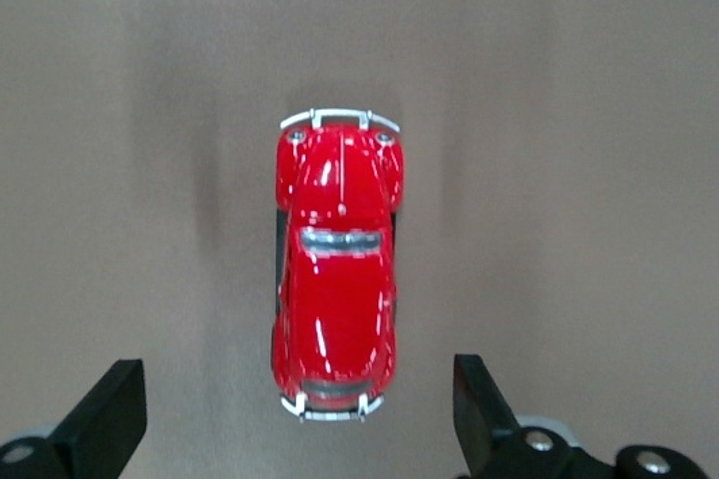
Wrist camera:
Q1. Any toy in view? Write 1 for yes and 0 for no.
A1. 1

